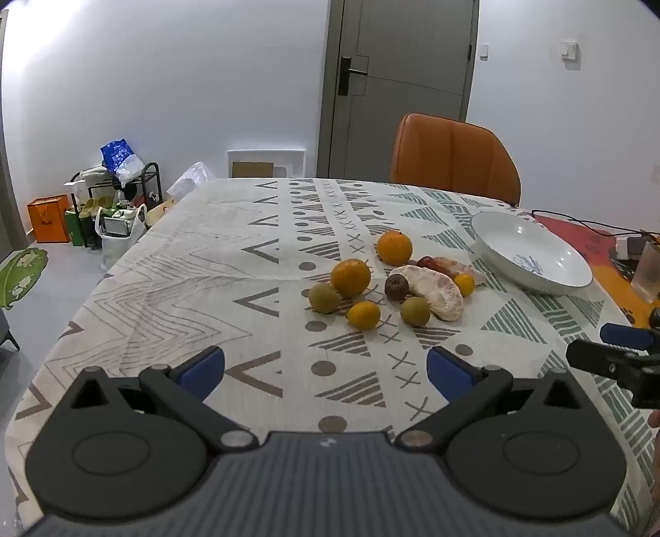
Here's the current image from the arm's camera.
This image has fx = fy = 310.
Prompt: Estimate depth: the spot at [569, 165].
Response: 0.86 meters

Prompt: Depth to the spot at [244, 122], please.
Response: 1.57 meters

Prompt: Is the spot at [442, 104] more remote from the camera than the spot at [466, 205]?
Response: Yes

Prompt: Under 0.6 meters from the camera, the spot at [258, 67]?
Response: No

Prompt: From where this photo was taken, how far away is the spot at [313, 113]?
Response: 1.57 meters

